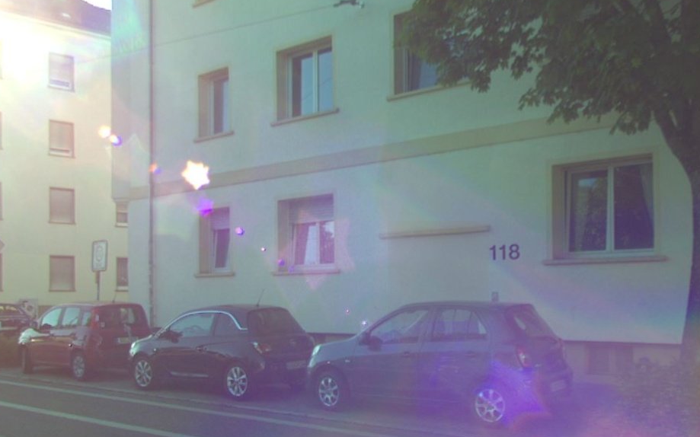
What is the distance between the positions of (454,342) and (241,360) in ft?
12.2

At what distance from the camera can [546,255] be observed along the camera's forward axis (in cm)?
1235

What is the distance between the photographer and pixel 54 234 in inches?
1407

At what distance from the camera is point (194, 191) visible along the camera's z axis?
59.1 feet

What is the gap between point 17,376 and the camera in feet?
51.6

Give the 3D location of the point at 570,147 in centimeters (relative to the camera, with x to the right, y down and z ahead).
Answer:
(345, -107, 1227)

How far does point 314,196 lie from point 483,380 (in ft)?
23.6

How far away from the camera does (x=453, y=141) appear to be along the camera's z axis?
13561 mm

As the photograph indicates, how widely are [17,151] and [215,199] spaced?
70.5 feet

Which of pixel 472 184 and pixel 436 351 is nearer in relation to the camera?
pixel 436 351

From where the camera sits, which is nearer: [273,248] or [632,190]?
[632,190]

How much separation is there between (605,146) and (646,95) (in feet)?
13.0

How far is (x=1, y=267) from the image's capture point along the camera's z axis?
3390 centimetres

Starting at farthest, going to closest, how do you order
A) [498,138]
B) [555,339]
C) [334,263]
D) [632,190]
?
[334,263] → [632,190] → [498,138] → [555,339]

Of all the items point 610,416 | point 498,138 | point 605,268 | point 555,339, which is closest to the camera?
point 610,416

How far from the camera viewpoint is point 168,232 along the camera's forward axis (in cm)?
1860

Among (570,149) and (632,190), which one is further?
(632,190)

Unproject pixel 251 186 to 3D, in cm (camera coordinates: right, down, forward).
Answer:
(-217, -68, 1678)

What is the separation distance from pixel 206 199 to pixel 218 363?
6.50 meters

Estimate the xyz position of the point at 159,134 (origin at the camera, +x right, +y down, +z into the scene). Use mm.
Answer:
(-4756, -2022, 19012)

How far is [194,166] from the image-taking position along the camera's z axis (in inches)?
712

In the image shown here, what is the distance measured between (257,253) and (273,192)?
1356 millimetres

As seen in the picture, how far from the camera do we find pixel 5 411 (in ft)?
33.2
